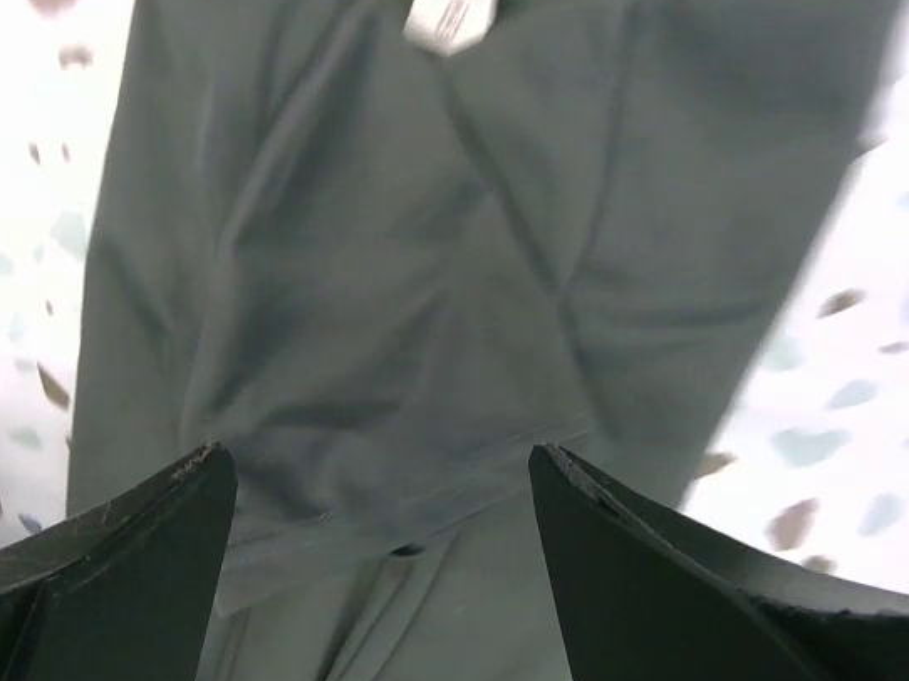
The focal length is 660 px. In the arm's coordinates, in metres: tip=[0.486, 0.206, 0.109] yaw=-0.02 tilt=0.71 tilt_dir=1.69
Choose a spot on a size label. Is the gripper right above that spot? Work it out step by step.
Size label: pixel (451, 14)
Going straight down, the gripper lands at: (410, 386)
Offset right in the picture ≈ 0.013 m
Offset up in the picture ≈ 0.118 m
Picture right, in the arm's axes = (cos(yaw), sin(yaw)) = (cos(-0.02), sin(-0.02)) = (1.000, -0.020)
Picture up, in the arm's axes = (-sin(yaw), cos(yaw)) = (0.020, 1.000)
Move = offset right × picture right + offset up × picture up = 0.013 × (1.000, -0.020) + 0.118 × (0.020, 1.000) = (0.015, 0.118) m
Target = tip + move = (0.486, 0.206) + (0.015, 0.118) = (0.501, 0.324) m
Distance to move = √(0.015² + 0.118²) = 0.119 m
Lined up (within 0.02 m)? 0.119 ≥ 0.02, so no
